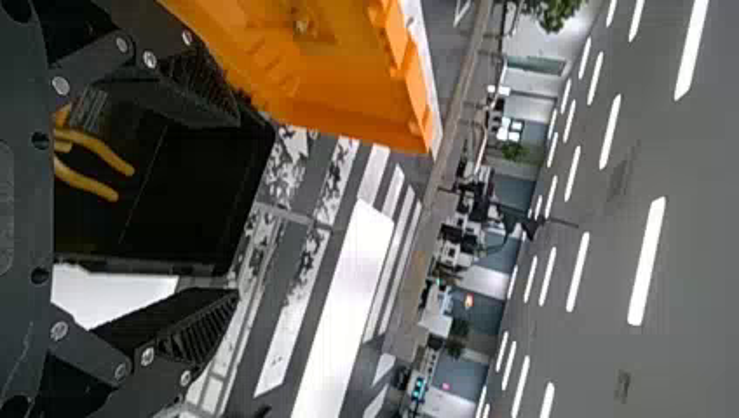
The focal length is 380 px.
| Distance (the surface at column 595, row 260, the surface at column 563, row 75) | 9.47 m |
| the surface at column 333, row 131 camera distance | 0.41 m |
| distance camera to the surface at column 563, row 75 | 12.57 m |
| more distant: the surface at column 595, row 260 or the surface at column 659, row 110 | The surface at column 595, row 260 |
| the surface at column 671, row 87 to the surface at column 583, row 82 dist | 6.51 m |
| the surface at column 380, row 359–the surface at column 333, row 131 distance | 7.05 m |
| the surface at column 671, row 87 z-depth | 4.34 m |
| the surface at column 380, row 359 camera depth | 6.85 m |
